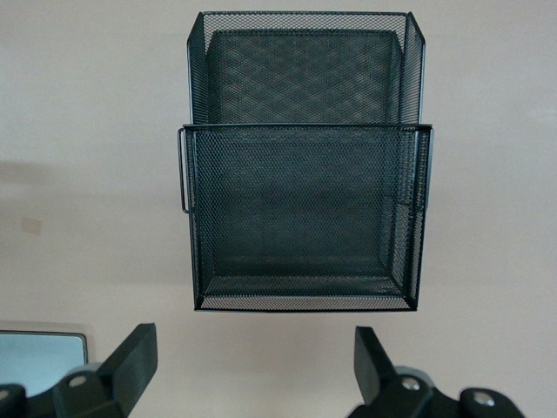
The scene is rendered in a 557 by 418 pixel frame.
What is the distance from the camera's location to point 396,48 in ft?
1.480

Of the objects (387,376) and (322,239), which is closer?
(387,376)

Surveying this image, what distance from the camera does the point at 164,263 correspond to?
520mm

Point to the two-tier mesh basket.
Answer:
[305, 218]

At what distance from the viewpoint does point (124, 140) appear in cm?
48.5

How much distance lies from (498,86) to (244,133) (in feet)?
1.236

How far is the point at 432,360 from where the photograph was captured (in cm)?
55.0

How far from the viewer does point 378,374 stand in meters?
0.114

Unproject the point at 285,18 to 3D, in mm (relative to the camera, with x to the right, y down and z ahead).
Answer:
(7, -260, 454)

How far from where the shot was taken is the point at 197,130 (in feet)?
1.124

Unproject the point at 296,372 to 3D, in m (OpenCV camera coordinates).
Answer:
(0.026, 0.267, 0.554)

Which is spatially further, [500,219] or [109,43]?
[500,219]

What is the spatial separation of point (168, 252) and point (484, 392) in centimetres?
47.9

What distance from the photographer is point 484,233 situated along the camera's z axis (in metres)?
0.511

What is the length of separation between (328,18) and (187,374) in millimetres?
584

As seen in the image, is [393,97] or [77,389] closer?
[77,389]

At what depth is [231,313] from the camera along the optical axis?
0.535 m

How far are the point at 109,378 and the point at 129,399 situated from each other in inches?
0.62
